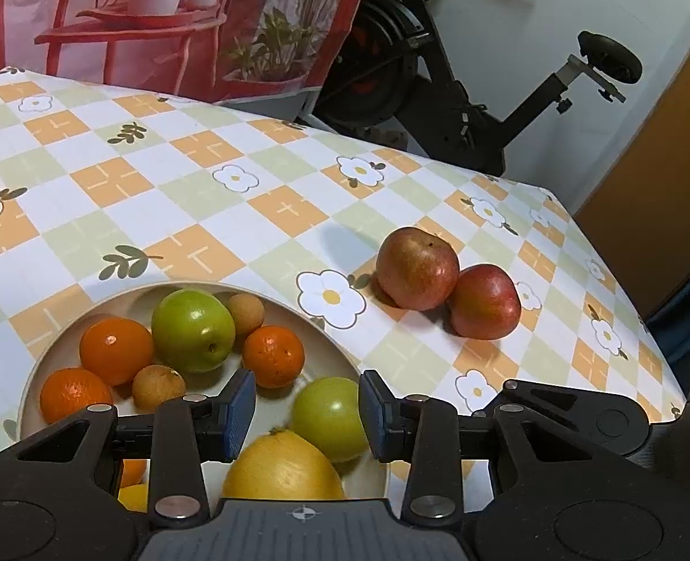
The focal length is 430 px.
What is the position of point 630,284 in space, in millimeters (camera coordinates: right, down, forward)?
(692, 10, 880)

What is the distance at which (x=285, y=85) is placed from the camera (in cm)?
120.1

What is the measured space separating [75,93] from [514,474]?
1.702 ft

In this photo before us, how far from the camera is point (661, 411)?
16.12 inches

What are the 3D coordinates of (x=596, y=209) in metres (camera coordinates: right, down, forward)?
(0.587, -0.161, 0.876)

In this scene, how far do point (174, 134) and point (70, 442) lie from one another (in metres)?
0.386

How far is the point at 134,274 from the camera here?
272mm

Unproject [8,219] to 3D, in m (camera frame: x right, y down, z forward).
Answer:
(-0.248, -0.045, 0.249)

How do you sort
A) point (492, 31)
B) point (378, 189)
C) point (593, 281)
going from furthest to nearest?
point (492, 31) → point (593, 281) → point (378, 189)

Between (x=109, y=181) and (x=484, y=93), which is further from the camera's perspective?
(x=484, y=93)

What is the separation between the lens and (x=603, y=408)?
0.620 ft

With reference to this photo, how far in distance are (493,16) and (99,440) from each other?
5.377ft

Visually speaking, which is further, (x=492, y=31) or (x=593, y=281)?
(x=492, y=31)

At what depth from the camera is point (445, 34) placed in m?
1.388

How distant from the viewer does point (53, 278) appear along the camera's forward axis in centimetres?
24.0

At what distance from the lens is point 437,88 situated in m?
1.269

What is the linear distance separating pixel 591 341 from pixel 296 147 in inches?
15.92

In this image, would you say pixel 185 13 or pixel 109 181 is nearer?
pixel 109 181

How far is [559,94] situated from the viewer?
105.8 cm

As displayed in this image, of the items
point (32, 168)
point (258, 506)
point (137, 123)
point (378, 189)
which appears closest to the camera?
point (258, 506)

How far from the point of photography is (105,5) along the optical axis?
57.8 cm

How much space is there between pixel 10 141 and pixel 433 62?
48.44 inches

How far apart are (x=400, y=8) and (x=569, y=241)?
1.001 m
